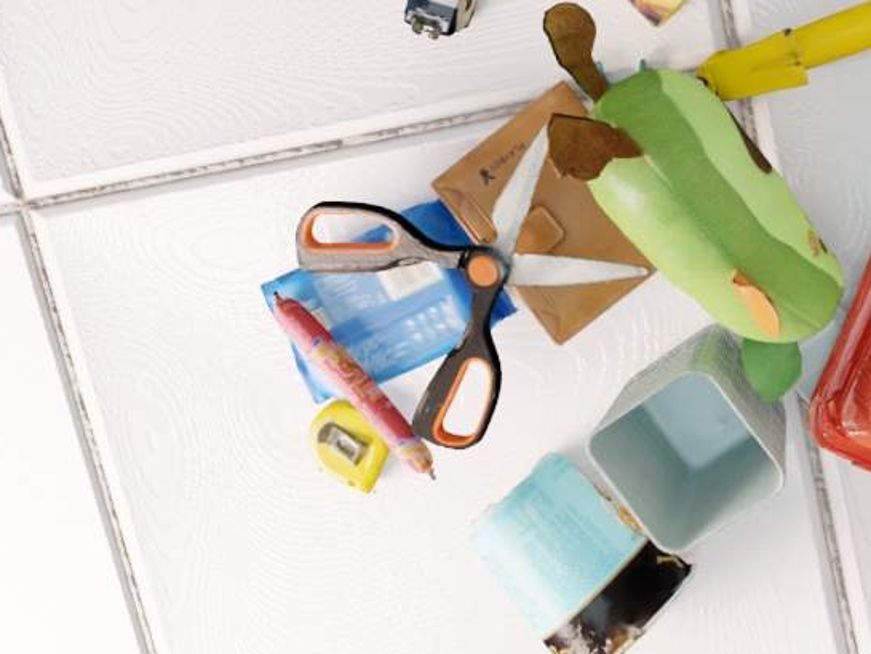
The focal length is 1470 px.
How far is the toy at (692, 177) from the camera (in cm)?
80.5
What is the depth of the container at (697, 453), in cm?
88.5
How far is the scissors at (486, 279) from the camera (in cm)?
87.5
